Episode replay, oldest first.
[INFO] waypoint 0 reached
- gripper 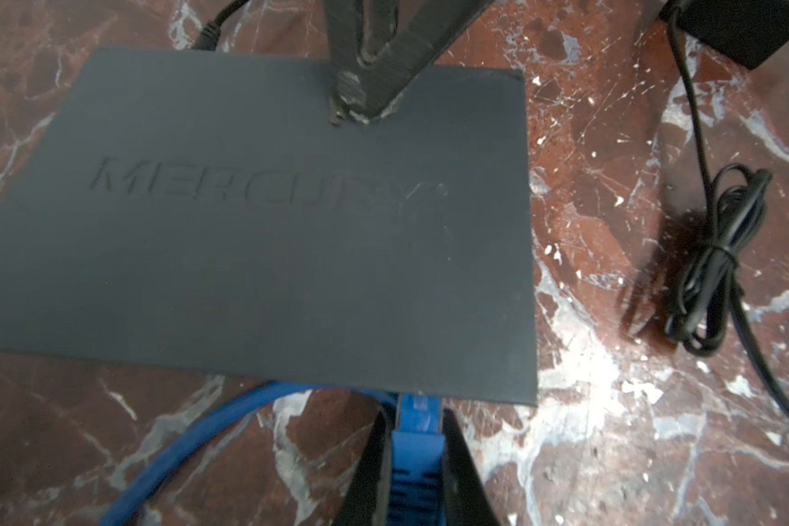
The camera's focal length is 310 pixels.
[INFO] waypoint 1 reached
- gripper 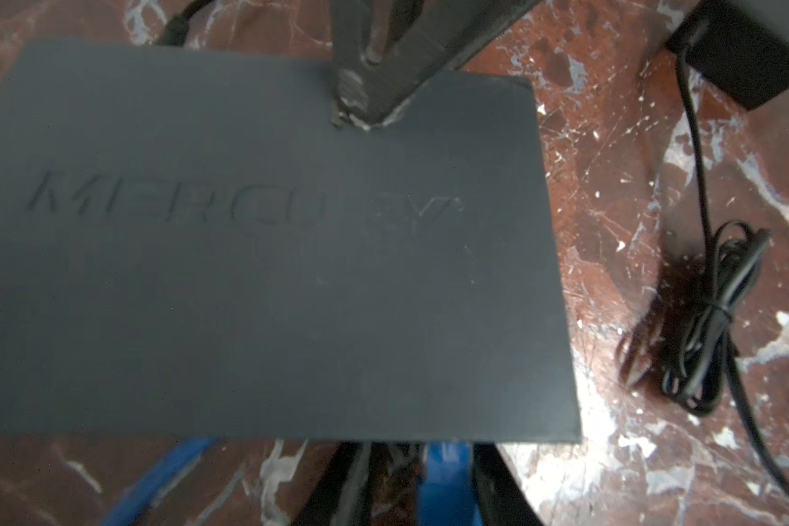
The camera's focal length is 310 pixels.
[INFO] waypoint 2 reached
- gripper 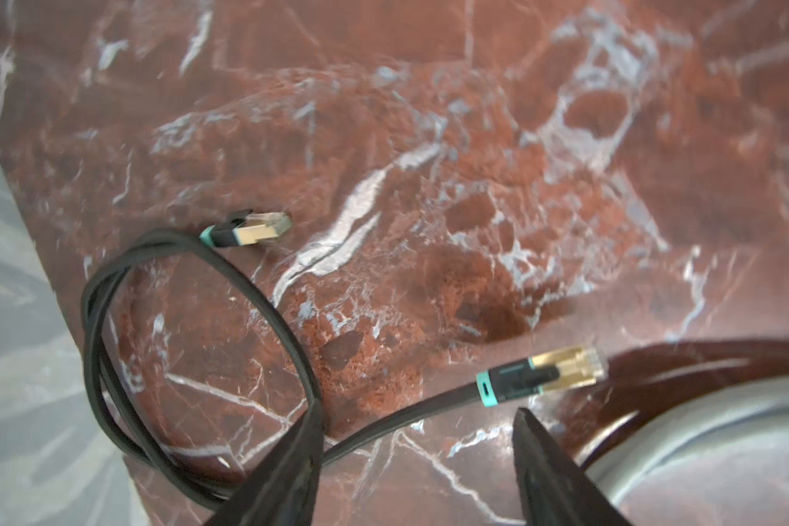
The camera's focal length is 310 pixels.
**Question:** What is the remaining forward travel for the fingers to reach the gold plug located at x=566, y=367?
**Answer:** 1.5 cm

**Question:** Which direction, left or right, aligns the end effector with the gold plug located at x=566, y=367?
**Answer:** right

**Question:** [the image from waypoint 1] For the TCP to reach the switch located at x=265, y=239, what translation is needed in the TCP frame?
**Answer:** left: 4.0 cm, up: 5.3 cm and forward: 1.5 cm

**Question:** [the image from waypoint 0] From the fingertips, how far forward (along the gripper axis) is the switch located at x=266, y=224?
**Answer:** 2.6 cm

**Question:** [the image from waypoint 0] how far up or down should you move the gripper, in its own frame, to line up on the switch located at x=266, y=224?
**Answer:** up: 5.3 cm

